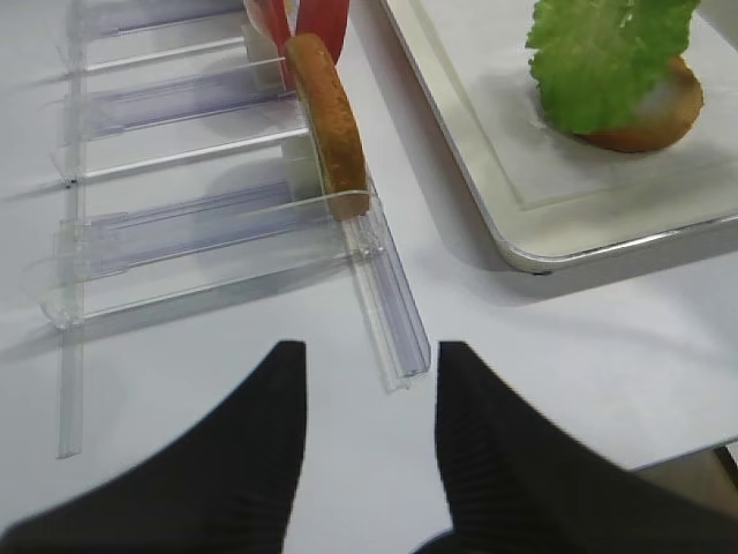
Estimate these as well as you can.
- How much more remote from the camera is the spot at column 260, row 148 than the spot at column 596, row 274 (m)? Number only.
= 0.056
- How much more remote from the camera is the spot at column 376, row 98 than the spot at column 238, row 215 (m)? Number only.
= 0.056
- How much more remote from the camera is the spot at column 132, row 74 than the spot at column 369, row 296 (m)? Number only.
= 0.100
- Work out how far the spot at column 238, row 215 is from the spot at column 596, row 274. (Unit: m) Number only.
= 0.220
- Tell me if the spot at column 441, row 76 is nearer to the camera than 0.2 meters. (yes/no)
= no
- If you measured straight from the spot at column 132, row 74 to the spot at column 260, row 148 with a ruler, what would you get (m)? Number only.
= 0.125
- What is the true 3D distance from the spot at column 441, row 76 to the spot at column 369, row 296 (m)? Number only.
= 0.182
